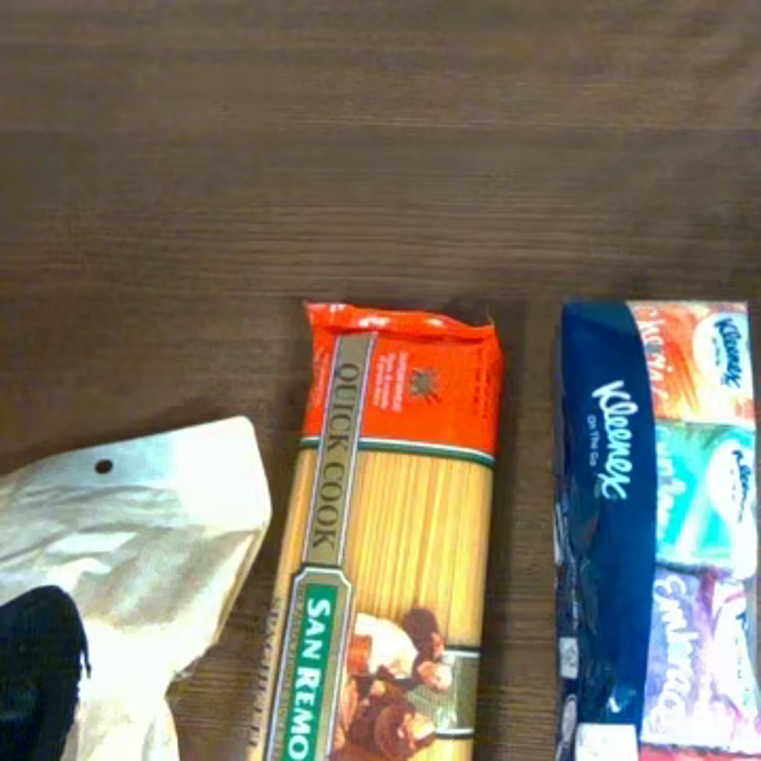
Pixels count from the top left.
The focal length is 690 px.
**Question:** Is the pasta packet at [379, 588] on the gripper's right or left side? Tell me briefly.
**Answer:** My answer: left.

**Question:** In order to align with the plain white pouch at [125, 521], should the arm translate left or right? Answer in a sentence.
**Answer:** The answer is left.

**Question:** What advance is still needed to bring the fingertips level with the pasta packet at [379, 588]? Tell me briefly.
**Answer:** Close to 13.1 cm.

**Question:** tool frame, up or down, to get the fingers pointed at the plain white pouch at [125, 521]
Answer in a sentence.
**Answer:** In the tool frame, pointing straight at the plain white pouch at [125, 521] requires the gripper to move down.

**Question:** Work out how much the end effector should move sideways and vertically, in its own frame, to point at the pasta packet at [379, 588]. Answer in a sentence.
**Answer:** The alignment correction needed for the pasta packet at [379, 588] in the end effector's frame is 2.6 cm left and 11.5 cm down.

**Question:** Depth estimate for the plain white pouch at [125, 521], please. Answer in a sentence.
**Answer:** The camera is 28.9 cm from the plain white pouch at [125, 521].

